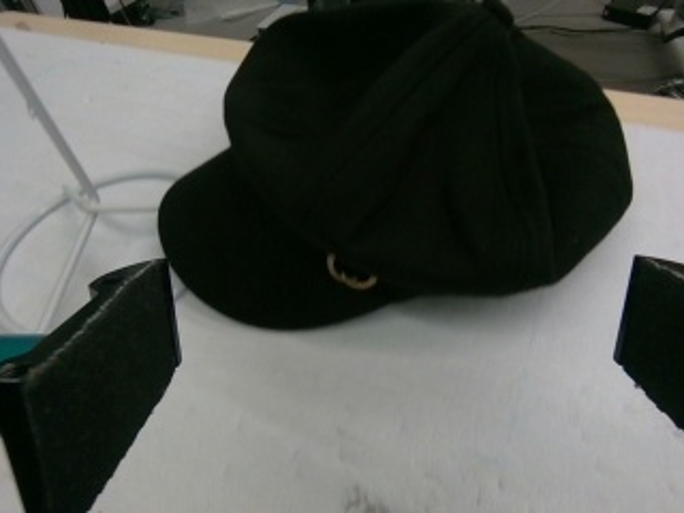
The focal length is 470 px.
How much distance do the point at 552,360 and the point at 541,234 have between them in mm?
60

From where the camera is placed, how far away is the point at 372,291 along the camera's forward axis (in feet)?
0.716

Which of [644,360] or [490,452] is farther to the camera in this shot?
[490,452]

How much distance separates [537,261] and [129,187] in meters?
0.260

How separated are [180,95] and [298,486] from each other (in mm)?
327

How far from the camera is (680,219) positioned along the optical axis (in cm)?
25.0

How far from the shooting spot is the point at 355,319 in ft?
0.749

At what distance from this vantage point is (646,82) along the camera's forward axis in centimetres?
144.2

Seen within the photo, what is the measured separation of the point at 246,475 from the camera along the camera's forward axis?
18.5 centimetres

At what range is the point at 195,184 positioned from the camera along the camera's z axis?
0.868ft

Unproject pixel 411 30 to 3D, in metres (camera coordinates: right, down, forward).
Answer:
(0.036, -0.116, 0.238)

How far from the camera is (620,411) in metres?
0.186

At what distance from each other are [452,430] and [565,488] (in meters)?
0.044

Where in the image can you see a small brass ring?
(353, 270)

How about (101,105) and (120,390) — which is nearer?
(120,390)

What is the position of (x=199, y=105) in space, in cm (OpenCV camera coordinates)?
(-11.4, -12.1, 37.1)

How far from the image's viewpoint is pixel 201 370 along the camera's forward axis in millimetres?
218

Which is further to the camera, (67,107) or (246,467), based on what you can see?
(67,107)
